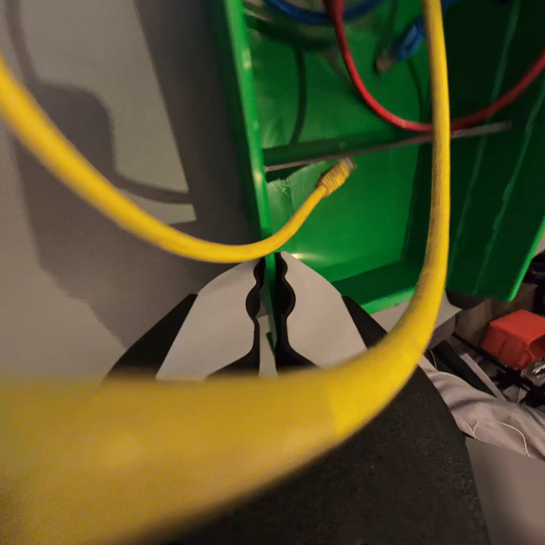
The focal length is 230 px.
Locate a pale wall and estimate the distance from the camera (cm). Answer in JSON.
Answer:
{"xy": [73, 88], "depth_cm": 13.4}

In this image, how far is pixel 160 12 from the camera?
0.133m

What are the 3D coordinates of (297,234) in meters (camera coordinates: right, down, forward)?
(0.023, -0.035, 0.216)

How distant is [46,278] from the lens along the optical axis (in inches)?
6.59

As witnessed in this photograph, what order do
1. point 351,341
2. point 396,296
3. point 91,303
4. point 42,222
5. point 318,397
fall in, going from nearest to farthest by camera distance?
point 318,397, point 351,341, point 42,222, point 91,303, point 396,296

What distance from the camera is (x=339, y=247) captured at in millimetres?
237

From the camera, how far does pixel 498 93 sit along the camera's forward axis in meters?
0.176

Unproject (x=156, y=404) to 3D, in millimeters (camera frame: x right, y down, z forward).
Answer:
(-27, 31, 54)

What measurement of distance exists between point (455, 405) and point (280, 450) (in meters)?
0.617

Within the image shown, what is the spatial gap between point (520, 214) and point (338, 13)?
0.199 metres

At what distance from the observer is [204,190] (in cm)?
17.9

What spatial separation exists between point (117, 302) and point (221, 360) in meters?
0.168

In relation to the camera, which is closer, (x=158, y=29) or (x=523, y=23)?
(x=158, y=29)

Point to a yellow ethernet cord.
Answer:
[165,230]

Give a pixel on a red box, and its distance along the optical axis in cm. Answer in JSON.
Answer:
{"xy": [516, 339], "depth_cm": 174.2}

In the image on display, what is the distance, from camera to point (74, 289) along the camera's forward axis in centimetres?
17.7

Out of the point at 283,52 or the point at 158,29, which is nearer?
the point at 158,29

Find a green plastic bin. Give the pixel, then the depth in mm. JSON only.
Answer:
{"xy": [354, 224], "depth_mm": 234}

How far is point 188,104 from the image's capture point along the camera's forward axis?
154 mm

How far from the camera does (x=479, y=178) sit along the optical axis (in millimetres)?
201

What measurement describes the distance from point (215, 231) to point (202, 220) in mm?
14
